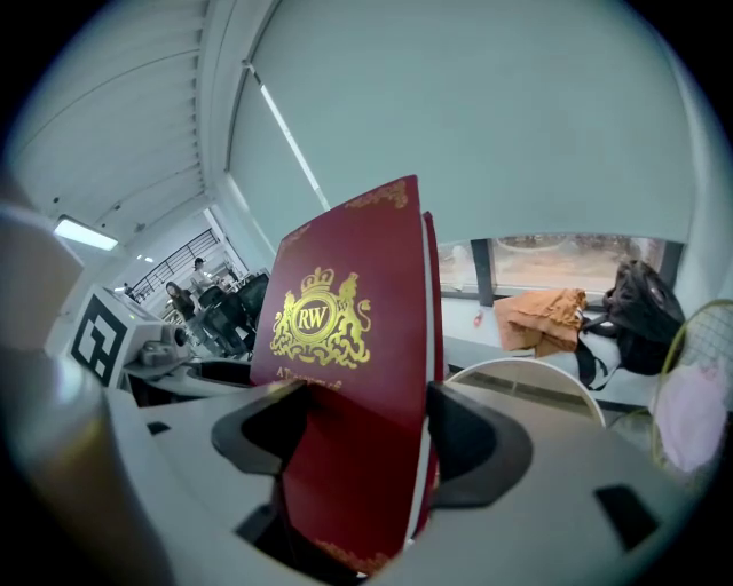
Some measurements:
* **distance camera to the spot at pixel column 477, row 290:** 88 centimetres.
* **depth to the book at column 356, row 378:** 10 centimetres.
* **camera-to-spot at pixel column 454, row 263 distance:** 113 centimetres.
